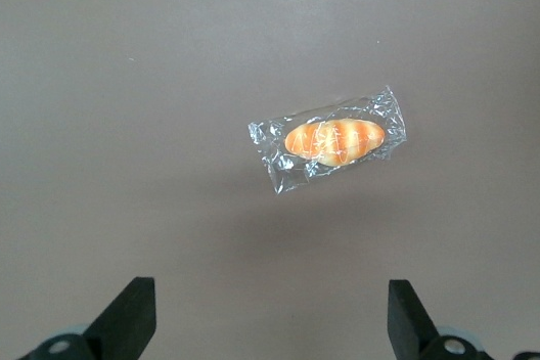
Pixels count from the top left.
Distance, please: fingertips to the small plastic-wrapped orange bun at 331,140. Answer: roughly 14.1 in
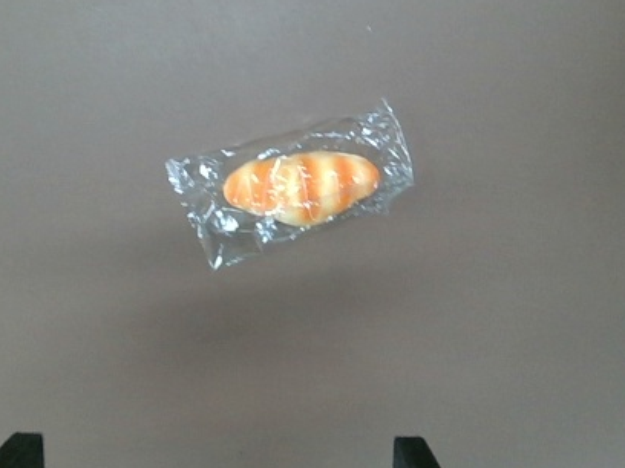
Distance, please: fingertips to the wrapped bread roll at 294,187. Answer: roughly 13.5 in
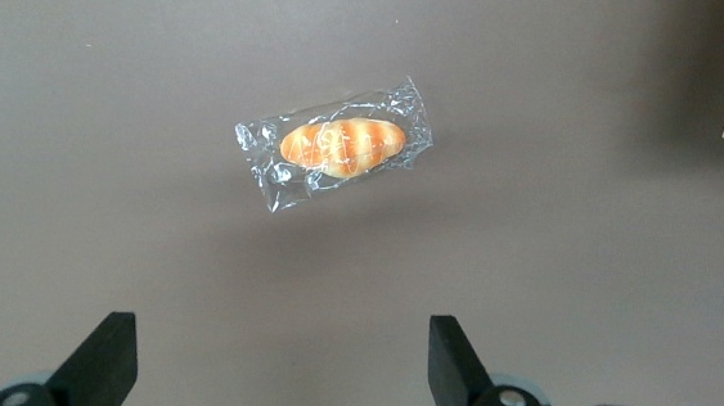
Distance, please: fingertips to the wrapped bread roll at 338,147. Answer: roughly 14.1 in
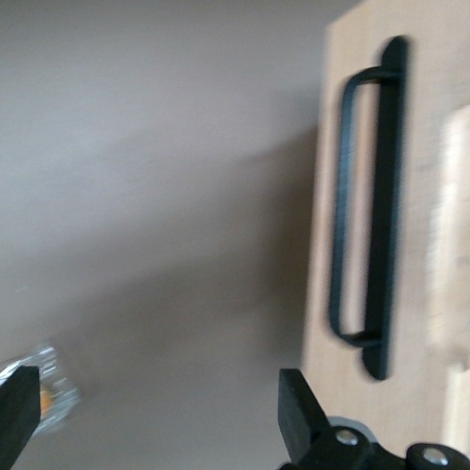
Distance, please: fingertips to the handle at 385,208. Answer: roughly 5.7 in
